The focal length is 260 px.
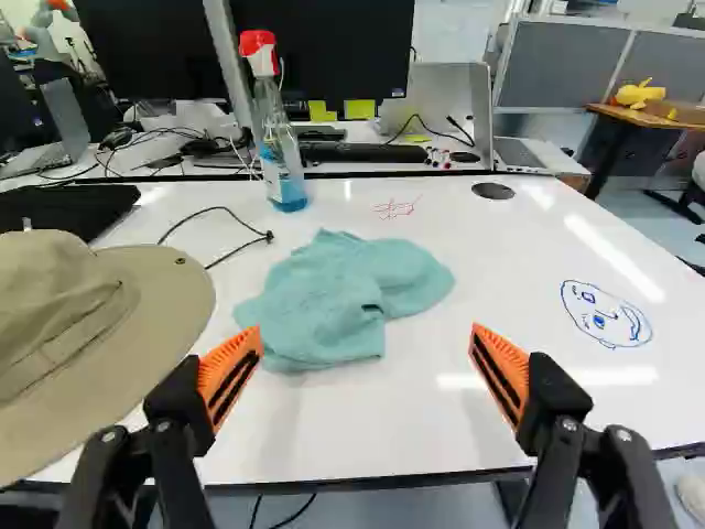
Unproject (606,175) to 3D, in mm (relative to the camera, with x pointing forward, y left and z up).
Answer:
(2062, -1945, 795)

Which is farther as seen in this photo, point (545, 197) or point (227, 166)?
point (227, 166)

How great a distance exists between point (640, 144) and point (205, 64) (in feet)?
9.830

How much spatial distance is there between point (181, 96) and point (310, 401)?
27.34 inches

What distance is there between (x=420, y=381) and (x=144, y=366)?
251mm

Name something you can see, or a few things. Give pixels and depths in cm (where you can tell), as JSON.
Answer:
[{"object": "crumpled teal-green towel", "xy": [342, 295], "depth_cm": 28.9}, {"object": "thin black cable", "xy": [232, 251]}, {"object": "spray bottle", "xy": [277, 133], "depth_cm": 43.3}]

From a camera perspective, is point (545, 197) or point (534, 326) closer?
point (534, 326)

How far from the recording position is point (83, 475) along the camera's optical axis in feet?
0.285

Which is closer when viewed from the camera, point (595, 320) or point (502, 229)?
point (595, 320)

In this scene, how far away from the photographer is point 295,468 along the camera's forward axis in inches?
7.74

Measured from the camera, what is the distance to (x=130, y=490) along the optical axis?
0.101 m

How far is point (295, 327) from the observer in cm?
27.0

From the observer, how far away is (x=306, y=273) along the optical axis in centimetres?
35.3

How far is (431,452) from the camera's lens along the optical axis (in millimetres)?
205

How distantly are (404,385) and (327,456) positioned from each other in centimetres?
8.8

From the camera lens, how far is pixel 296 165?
18.50 inches

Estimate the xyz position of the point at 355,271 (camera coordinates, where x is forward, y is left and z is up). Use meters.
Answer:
(0.352, 0.010, 0.005)

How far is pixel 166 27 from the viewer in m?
0.489
